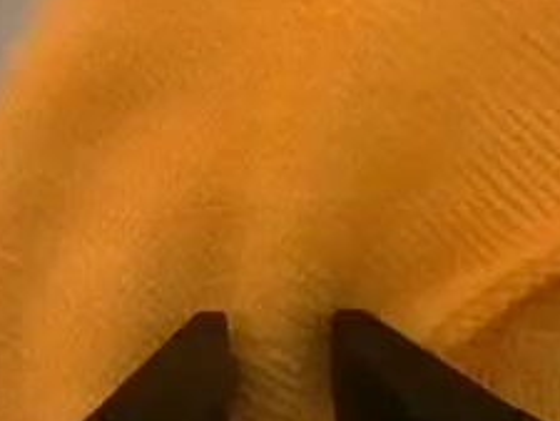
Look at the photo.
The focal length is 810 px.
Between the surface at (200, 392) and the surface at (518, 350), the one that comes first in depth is the surface at (200, 392).
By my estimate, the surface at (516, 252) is eleven centimetres from the camera.
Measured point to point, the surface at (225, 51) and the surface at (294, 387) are five centimetres apart.
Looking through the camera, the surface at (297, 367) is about eleven centimetres away.
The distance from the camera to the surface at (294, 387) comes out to eleven centimetres.
